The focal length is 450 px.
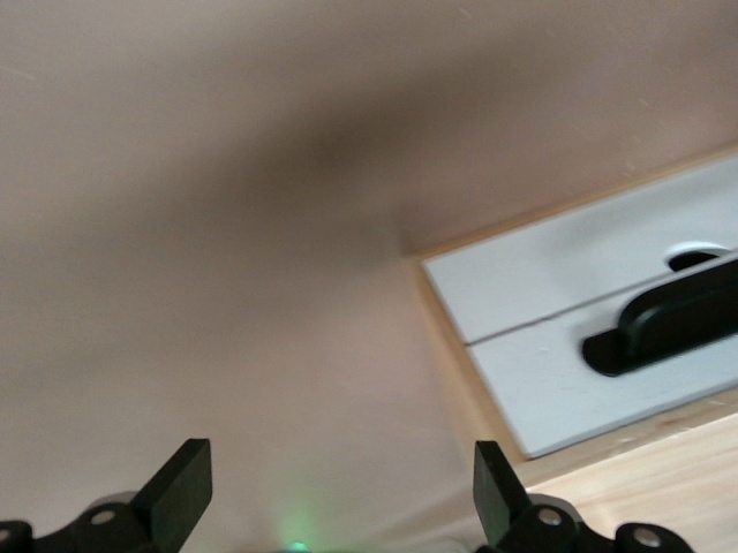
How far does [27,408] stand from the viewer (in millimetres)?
369

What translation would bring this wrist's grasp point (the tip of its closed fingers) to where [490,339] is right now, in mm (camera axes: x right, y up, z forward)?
(86, 25, 124)

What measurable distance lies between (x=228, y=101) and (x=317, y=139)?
0.197ft

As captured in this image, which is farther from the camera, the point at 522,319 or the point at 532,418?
the point at 522,319

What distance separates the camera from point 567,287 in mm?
309

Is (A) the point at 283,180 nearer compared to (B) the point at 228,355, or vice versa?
(A) the point at 283,180

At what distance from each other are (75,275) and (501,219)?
32.6 centimetres

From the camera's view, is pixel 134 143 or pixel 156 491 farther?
pixel 134 143

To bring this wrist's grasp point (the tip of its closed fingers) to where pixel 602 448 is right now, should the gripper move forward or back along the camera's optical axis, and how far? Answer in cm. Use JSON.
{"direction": "forward", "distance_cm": 5.0}

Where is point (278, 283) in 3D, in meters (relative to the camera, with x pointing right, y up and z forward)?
(-0.075, -0.002, 0.356)

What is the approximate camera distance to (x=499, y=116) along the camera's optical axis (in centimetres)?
31.8

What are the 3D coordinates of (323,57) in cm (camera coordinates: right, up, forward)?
(-3.0, 13.7, 27.2)

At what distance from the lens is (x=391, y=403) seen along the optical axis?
1.531ft

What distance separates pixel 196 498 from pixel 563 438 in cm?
17.4

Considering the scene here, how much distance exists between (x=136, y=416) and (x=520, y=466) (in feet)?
1.119

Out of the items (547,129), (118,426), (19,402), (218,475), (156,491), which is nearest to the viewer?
(156,491)

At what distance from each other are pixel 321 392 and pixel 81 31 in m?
0.329

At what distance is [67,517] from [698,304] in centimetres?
58.3

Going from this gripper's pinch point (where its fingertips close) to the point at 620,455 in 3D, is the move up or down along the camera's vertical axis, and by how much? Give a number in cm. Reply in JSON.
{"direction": "down", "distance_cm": 2.0}

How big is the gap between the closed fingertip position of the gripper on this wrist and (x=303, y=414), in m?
0.297

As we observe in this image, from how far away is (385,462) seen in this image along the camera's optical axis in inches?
20.67

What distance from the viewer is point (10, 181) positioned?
27.3cm

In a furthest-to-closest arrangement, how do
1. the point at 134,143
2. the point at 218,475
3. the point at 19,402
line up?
1. the point at 218,475
2. the point at 19,402
3. the point at 134,143

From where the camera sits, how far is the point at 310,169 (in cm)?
31.1

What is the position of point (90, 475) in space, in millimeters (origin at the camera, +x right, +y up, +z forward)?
(-274, -189, 431)

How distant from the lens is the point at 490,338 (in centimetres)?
28.9

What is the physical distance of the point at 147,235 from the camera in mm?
311
